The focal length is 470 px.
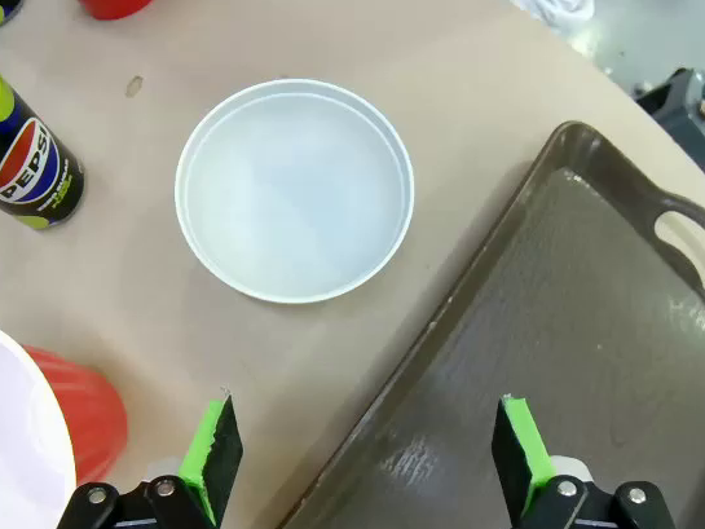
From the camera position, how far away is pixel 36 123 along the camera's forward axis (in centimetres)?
18.6

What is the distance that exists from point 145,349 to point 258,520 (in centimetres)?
11.3

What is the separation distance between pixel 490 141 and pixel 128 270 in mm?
235

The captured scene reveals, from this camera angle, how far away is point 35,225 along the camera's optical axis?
0.757 feet

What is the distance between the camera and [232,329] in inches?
9.73

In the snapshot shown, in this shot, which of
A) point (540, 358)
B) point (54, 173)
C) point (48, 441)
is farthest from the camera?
point (540, 358)

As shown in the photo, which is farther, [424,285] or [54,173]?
[424,285]

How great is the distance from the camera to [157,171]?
259 mm

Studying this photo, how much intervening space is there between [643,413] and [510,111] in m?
0.22

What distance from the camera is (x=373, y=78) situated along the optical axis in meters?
0.29

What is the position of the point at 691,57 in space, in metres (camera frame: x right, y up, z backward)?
(1.099, 0.688, -1.142)

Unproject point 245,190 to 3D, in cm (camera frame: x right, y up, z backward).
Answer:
(-6.1, 4.2, -25.9)

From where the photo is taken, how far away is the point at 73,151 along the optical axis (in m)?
0.26

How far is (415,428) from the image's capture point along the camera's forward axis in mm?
244

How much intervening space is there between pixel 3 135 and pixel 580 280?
0.32m

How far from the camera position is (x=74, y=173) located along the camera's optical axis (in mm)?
233

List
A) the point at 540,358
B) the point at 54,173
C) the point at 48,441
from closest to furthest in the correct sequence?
the point at 48,441
the point at 54,173
the point at 540,358

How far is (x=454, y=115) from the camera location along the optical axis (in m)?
0.29

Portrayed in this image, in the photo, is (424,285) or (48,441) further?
(424,285)

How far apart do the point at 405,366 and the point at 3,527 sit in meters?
0.20

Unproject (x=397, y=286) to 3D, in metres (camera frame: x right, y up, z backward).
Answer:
(0.025, -0.012, -0.262)

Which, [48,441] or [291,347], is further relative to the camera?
[291,347]

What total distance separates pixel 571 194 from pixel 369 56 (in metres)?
0.16
